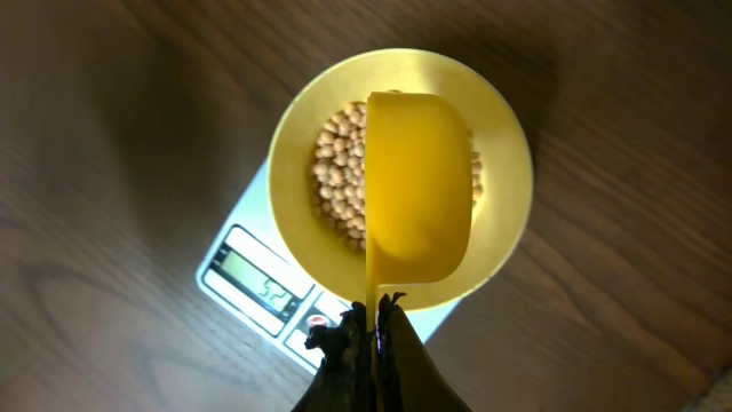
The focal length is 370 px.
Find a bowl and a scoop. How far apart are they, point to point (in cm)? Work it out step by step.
Bowl: pixel (410, 70), depth: about 16.6 cm
Scoop: pixel (418, 148), depth: about 10.1 cm
Offset across the image: about 4.5 cm
Depth offset = 16.6 - 10.1 = 6.5 cm
Distance = sqrt(offset across the image^2 + depth offset^2) = sqrt(4.5^2 + 6.5^2) = 7.9 cm
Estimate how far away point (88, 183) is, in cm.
27.6
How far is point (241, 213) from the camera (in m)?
0.24
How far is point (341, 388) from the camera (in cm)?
6.2
